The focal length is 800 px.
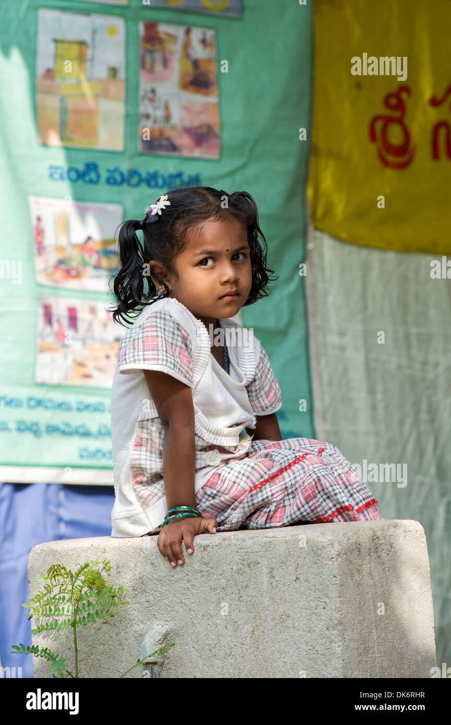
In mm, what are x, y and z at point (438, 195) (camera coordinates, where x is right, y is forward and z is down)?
(1146, 4320, -895)

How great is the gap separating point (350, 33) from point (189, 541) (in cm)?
316

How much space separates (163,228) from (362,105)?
218 cm

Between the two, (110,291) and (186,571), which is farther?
(110,291)

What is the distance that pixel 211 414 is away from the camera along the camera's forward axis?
7.83ft

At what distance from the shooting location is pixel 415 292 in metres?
4.29

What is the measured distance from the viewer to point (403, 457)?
4.17 m

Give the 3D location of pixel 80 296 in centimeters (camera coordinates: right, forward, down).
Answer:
(-67, 370, -30)

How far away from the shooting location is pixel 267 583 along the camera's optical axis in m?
1.89

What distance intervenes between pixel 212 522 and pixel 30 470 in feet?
5.42

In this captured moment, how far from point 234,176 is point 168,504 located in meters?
2.18

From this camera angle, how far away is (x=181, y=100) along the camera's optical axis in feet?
12.8

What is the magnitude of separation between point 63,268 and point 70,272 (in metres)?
0.04

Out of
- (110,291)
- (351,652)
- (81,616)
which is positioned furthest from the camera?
(110,291)

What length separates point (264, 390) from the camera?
2705 mm

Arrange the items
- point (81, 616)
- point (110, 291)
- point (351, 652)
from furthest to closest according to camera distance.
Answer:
point (110, 291) > point (81, 616) > point (351, 652)

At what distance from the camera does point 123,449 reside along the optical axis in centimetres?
239

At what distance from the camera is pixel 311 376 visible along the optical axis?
404cm

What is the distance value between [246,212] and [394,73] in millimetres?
2242

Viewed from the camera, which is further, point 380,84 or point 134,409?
point 380,84

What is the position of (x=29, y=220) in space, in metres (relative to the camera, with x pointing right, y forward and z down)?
(-0.89, 3.64, -0.64)

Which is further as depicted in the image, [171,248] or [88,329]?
[88,329]

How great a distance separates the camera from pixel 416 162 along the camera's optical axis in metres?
4.32
